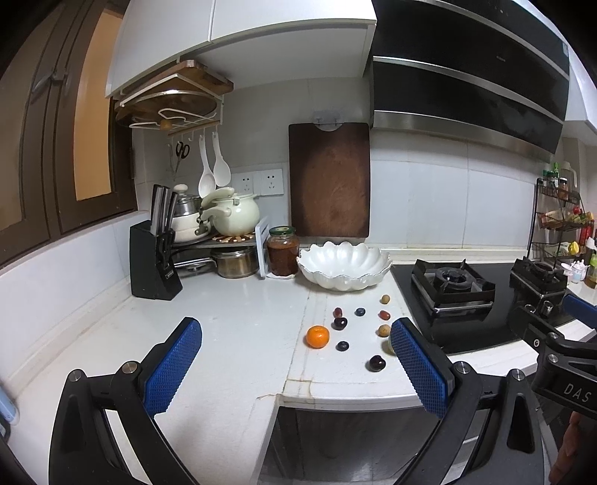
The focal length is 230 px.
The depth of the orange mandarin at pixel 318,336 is 0.405 metres.
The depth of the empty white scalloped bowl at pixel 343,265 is 0.758 metres.
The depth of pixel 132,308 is 0.545 metres.
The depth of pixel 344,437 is 0.356 metres.
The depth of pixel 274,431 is 0.289 metres.
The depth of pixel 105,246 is 0.529 metres.
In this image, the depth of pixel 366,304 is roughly 0.542 metres.
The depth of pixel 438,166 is 0.654 metres.
